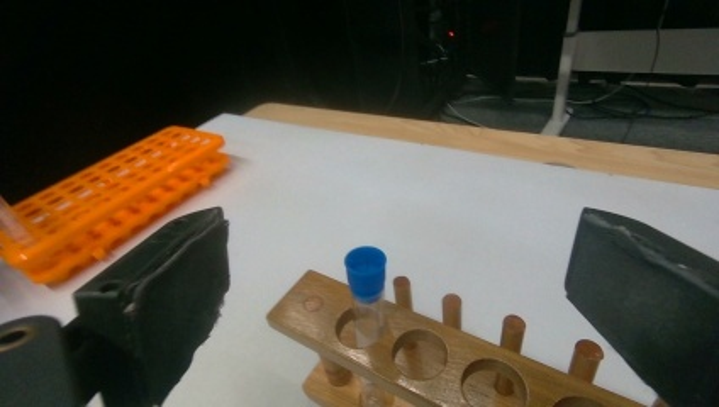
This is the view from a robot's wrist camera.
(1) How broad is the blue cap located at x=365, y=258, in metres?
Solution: 0.013 m
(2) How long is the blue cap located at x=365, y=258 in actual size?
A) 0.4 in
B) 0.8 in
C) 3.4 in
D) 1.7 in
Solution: B) 0.8 in
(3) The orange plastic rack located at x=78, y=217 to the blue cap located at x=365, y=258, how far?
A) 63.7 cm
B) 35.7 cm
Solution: B) 35.7 cm
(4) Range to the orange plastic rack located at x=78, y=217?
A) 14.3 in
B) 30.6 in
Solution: A) 14.3 in
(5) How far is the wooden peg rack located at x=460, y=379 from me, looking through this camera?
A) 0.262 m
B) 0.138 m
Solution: B) 0.138 m
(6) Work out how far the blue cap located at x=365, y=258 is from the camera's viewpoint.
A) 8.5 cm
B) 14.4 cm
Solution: B) 14.4 cm
